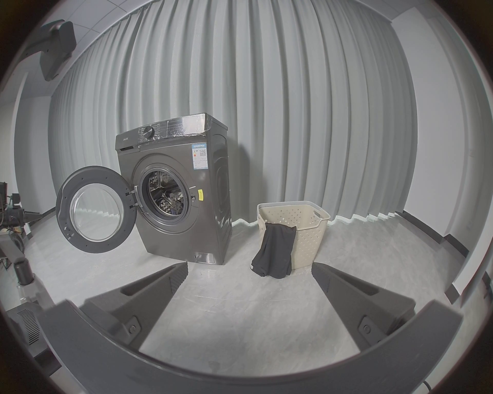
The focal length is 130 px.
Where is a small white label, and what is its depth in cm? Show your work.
Position in the image: (199, 149)
Edge pixels: (198, 143), (200, 169)
Apparent size = √((200 - 198)² + (169 - 143)²) = 26 px
Actual size ≈ 11.0 cm
Distance from the camera = focal length · actual size / apparent size = 130 · 11.0 / 26 = 55.0 cm
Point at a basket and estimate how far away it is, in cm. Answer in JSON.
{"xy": [310, 219], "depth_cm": 83.2}
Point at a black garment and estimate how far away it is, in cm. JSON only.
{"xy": [273, 259], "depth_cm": 61.6}
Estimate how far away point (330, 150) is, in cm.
103.5
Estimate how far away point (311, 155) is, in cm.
105.1
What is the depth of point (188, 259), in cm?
77.6
